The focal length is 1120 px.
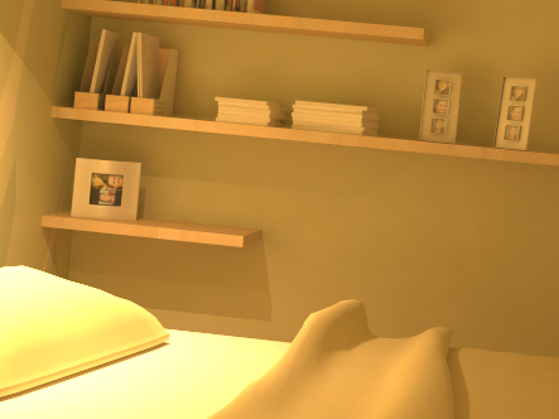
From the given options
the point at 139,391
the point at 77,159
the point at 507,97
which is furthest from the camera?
the point at 77,159

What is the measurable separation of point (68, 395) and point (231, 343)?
0.72m

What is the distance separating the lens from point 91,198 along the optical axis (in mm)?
4273

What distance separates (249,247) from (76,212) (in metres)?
0.66

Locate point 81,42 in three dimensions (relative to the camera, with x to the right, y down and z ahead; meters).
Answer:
(-0.75, -0.64, 4.39)

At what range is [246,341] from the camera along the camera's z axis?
317 cm

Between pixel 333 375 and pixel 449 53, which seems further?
pixel 449 53

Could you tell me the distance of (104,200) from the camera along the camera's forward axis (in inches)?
168

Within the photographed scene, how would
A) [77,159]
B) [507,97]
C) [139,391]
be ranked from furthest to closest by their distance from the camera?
[77,159]
[507,97]
[139,391]

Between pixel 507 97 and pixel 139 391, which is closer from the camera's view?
pixel 139 391

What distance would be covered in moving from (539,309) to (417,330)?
18.6 inches

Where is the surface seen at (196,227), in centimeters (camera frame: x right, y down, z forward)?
(-30, 7, 424)

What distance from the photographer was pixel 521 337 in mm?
4198

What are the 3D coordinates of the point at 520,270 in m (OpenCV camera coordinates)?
(0.91, 0.23, 4.18)

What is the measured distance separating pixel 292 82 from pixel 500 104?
2.70 ft

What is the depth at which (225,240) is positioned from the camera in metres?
4.10

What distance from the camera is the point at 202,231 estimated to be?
4.13 meters

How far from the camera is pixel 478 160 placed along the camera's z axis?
4.19m

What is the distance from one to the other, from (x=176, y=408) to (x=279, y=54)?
2160mm

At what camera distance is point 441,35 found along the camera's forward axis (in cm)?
419

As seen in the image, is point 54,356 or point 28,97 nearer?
point 54,356

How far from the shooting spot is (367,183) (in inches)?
169

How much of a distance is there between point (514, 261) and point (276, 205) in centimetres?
94
